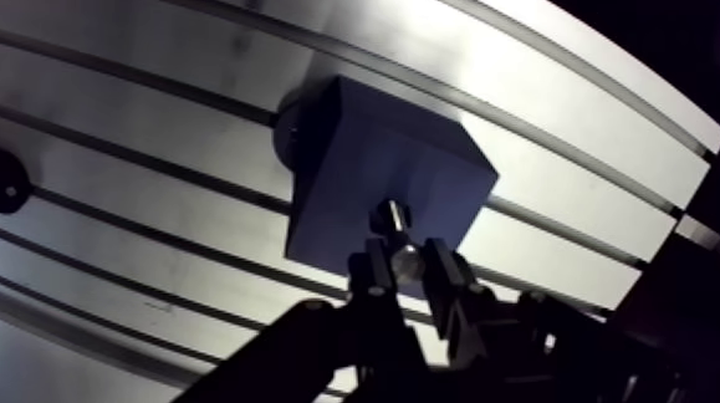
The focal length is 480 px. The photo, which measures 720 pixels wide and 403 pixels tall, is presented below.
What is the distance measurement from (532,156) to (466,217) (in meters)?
0.095

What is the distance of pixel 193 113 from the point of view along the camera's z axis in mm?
254

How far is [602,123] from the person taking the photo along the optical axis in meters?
0.269

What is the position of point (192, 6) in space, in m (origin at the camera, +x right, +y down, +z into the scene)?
(-0.088, -0.105, 0.229)

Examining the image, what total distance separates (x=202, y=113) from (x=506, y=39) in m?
0.174

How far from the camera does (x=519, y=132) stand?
0.908 ft

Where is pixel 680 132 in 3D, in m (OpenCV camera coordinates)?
(0.230, -0.050, 0.282)

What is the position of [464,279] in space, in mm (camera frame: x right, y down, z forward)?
(34, 25, 150)

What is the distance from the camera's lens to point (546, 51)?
0.254 m

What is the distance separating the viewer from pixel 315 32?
9.58 inches

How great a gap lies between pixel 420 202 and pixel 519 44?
11.4 centimetres

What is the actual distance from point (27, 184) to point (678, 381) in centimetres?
34.9

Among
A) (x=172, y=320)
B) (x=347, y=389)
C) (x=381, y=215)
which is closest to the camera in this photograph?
(x=381, y=215)

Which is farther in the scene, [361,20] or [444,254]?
[361,20]

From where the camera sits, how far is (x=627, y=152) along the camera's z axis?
0.279 m

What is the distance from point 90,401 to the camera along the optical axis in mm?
353

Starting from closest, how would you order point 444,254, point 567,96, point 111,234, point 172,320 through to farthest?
point 444,254
point 567,96
point 111,234
point 172,320

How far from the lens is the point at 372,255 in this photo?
16.3 cm

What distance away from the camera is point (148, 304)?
317mm

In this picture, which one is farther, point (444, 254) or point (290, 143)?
point (290, 143)

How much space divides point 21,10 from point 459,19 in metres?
0.252

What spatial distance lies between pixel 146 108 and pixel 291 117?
86 millimetres

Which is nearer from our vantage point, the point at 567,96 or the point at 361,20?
the point at 361,20
